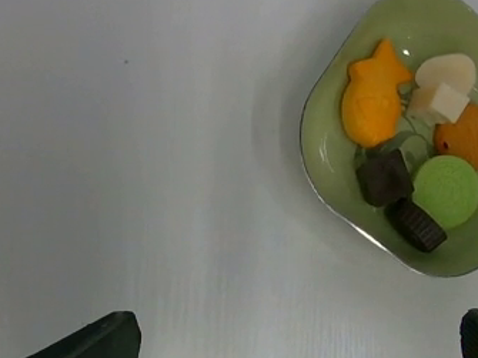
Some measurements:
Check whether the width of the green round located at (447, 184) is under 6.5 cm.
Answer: Yes
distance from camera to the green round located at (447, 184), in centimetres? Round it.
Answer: 33 cm
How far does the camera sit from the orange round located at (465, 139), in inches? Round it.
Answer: 13 in
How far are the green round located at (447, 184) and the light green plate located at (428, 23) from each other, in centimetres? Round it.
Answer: 9 cm
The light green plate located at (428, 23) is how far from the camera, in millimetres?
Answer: 319 mm
